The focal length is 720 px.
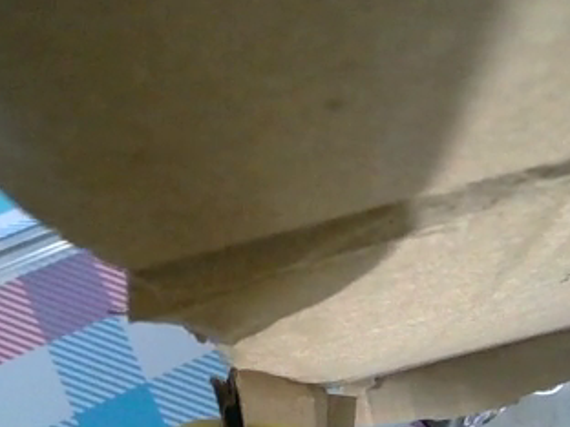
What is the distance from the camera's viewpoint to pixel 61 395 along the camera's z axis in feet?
2.58

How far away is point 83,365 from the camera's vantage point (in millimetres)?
804

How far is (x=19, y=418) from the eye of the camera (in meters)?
0.77

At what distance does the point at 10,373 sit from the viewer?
785mm

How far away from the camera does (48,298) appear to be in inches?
32.39

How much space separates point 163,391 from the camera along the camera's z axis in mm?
811

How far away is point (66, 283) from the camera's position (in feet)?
2.73
